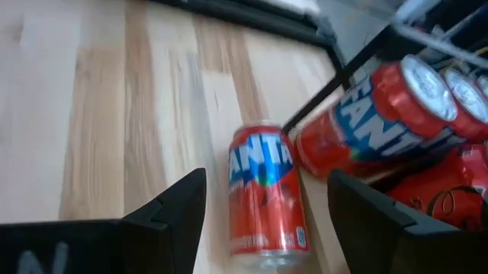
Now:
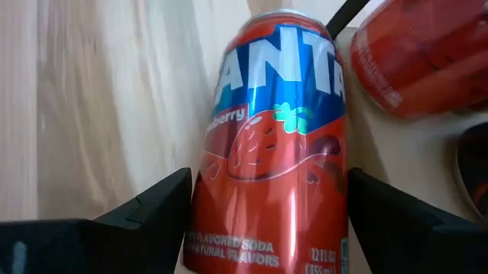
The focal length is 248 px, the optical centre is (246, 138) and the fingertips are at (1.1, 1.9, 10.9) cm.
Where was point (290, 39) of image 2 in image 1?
[256, 142]
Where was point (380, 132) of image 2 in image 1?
[309, 187]
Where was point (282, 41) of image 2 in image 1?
[253, 143]
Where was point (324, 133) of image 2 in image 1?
[282, 182]
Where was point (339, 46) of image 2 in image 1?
[289, 137]
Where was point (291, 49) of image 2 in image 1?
[257, 146]
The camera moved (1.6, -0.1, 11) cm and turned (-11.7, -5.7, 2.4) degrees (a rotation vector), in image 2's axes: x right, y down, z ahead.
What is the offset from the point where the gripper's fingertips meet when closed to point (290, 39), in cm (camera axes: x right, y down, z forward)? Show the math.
Same point in image 1: (256, 142)
Lens distortion: small
Without the rotation = (256, 142) rotated by (11.7, 5.7, -2.4) degrees = (280, 90)
Parallax in y = 90 - 39 = 51 px
Pixels from centre = 90 - 138 = -48 px
Depth = (focal length × move down - pixels from centre × move ahead) / parallax = (248 × (-0.1) - (-48) × 11) / 51 = (-24.8 - (-528)) / 51 = 503.2 / 51 = 9.9 cm
Right of the camera = (x - centre x) × depth / focal length = (290 - 246) × 9.9 / 248 = 1.8 cm
Down from the camera = (y - centre y) × depth / focal length = (39 - 138) × 9.9 / 248 = -4.0 cm
From the fingertips = (right, down, depth) - fingertips = (1.8, -4.0, 9.9) - (1.1, 1.9, 10.9) = (0.7, -5.9, -1.0) cm
Is that point where the fingertips would close? no
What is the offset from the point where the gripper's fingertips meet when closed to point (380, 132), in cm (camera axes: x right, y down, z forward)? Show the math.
Same point in image 1: (309, 187)
Lens distortion: small
Without the rotation = (309, 187) rotated by (11.7, 5.7, -2.4) degrees = (336, 133)
Parallax in x = 336 - 380 = -44 px
Pixels from centre = 336 - 246 = 90 px
Depth = (focal length × move right - pixels from centre × move ahead) / parallax = (248 × 1.6 - 90 × 11) / (-44) = (396.8 - 990) / (-44) = -593.2 / (-44) = 13.5 cm
Right of the camera = (x - centre x) × depth / focal length = (380 - 246) × 13.5 / 248 = 7.3 cm
Down from the camera = (y - centre y) × depth / focal length = (132 - 138) × 13.5 / 248 = -0.3 cm
From the fingertips = (right, down, depth) - fingertips = (7.3, -0.3, 13.5) - (1.1, 1.9, 10.9) = (6.2, -2.2, 2.6) cm
Is that point where the fingertips would close? no
